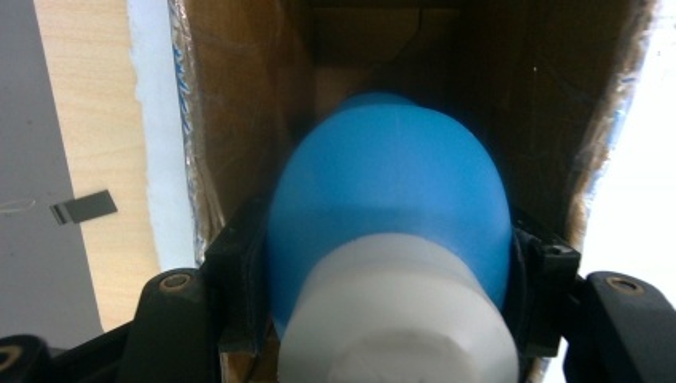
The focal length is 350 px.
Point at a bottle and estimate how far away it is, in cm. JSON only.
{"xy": [391, 227], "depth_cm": 7.0}
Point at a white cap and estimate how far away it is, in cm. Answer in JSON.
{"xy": [397, 321], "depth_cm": 5.1}
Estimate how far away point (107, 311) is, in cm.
33.2
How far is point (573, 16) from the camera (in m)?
0.09
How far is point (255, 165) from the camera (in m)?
0.13
